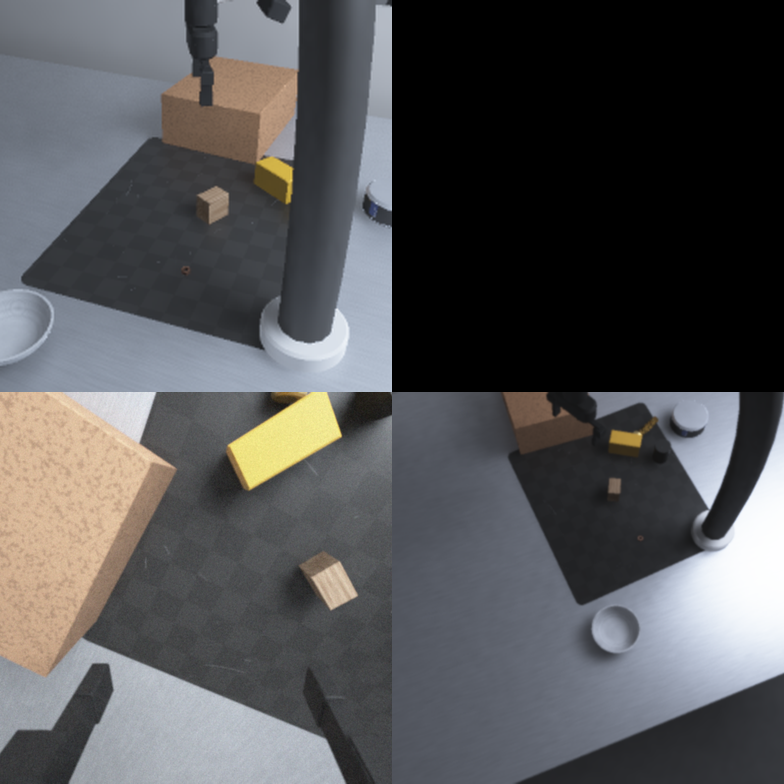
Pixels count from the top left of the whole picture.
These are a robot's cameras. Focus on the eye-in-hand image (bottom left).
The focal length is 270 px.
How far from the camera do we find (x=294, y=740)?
0.336 metres

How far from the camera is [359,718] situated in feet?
1.023

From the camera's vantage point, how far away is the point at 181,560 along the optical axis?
0.845ft

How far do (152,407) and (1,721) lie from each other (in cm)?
42.1

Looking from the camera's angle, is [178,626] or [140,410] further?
[178,626]

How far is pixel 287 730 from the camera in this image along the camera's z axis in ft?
1.082

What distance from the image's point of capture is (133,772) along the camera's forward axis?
1.252ft

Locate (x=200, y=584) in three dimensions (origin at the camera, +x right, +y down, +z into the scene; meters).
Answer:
(0.005, -0.004, 0.265)

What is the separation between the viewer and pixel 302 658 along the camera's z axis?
0.288 metres

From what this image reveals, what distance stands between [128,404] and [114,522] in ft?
0.404

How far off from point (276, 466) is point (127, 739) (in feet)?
1.200

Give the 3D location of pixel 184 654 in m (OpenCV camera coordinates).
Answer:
(-0.012, 0.073, 0.297)

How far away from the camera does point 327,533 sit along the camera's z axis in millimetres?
237

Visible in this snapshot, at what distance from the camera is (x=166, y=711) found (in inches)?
13.12

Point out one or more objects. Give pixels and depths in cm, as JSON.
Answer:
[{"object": "block", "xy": [328, 580], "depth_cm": 21.5}, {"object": "box", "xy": [37, 519], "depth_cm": 16.0}]

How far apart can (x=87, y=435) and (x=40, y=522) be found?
0.189 feet
